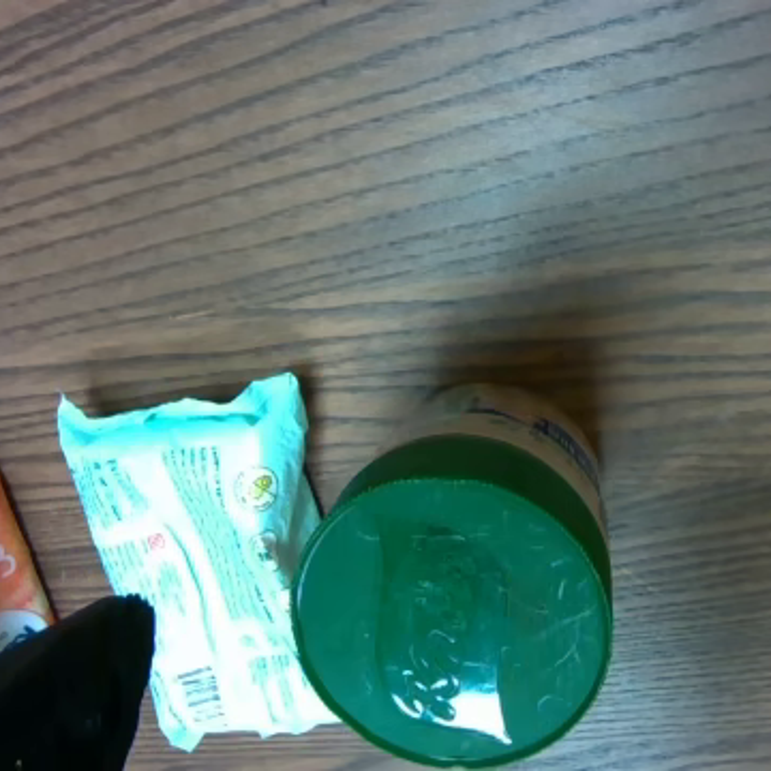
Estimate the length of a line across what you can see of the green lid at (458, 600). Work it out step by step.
Real span ≈ 6.2 cm
Opposite edges: (297, 590), (609, 610)
Span in the image = √((609 - 297)² + (610 - 590)²) = 313 px
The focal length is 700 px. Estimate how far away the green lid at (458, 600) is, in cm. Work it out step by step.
Depth = focal length × real span / span in the image = 700 × 6.2 / 313 = 13.9 cm
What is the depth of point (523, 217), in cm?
20.0
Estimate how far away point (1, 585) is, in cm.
22.9
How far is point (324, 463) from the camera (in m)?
0.223
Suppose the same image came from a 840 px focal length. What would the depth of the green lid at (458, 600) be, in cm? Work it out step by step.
Depth = focal length × real span / span in the image = 840 × 6.2 / 313 = 16.6 cm
